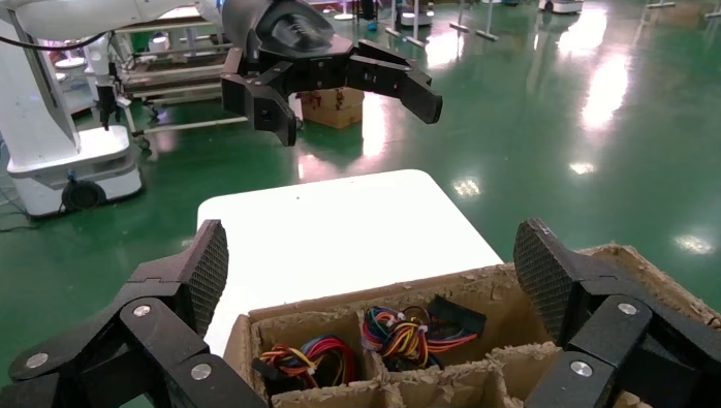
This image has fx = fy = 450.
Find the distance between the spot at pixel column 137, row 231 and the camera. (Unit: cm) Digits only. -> 183.1
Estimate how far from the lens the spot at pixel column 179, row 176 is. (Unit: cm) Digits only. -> 222.0
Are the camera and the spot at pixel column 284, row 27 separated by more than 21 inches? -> Nope.
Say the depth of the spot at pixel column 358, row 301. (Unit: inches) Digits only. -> 16.4
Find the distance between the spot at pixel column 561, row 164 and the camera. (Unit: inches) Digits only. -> 94.8
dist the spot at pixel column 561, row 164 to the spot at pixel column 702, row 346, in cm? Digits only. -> 252.7
